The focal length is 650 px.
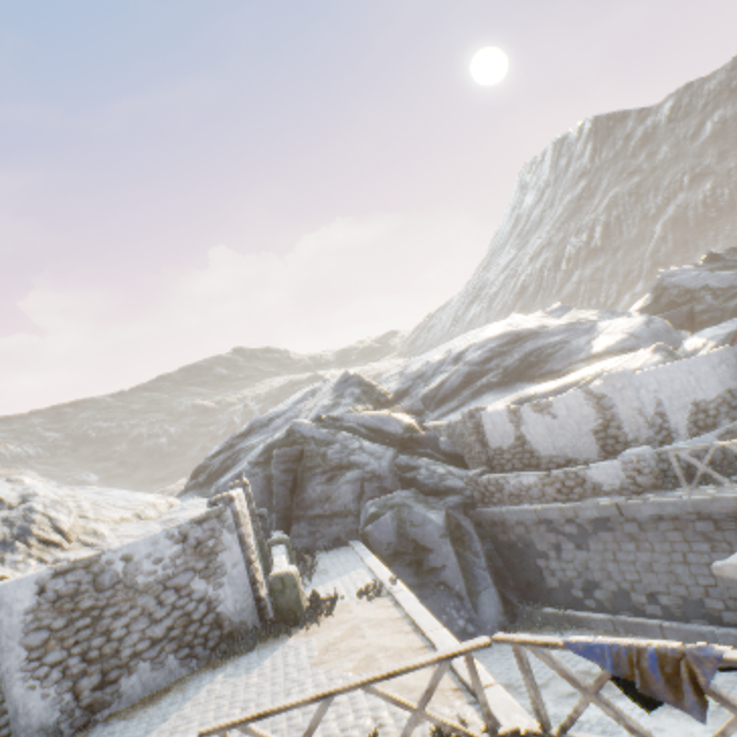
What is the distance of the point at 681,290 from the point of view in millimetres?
39199

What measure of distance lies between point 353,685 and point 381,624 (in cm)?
627

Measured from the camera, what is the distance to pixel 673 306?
4001 centimetres

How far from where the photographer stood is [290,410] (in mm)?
34541

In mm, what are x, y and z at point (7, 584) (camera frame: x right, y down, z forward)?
(-6946, 4112, 12081)

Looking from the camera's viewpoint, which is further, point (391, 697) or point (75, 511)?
point (75, 511)

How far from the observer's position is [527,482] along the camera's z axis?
21.7m

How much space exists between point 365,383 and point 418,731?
85.8 ft

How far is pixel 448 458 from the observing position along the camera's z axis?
86.1 feet

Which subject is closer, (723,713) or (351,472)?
(723,713)

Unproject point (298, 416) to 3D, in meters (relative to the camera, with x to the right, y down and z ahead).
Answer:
(-3.67, 2.30, 32.56)

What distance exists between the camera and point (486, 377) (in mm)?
34001

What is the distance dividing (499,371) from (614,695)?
63.5ft

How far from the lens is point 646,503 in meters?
18.1

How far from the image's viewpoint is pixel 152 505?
2757cm

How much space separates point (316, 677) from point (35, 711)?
17.3 feet

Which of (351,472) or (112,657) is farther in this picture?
(351,472)

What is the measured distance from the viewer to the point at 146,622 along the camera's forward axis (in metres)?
13.7

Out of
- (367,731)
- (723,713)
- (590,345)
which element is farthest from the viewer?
(590,345)

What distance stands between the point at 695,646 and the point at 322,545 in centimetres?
1862

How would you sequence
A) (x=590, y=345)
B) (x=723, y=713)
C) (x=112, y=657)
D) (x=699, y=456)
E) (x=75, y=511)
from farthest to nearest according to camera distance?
(x=590, y=345), (x=75, y=511), (x=699, y=456), (x=723, y=713), (x=112, y=657)

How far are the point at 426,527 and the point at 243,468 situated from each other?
9841mm

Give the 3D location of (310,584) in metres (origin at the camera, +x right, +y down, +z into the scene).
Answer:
(-1.80, 6.09, 19.26)
